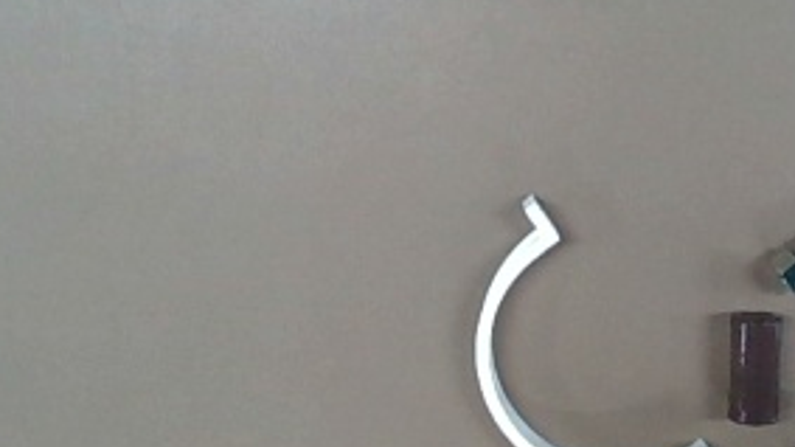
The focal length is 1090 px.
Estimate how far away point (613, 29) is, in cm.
60.8
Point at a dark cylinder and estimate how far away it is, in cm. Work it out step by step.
Position in the image: (757, 333)
Endpoints: (753, 423), (757, 314)
Apparent size = √((757 − 753)² + (423 − 314)²) = 109 px
True size ≈ 6.2 cm
Distance = focal length × true size / apparent size = 1090 × 6.2 / 109 = 62.0 cm
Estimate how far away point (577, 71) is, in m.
0.613
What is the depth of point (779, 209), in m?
0.621
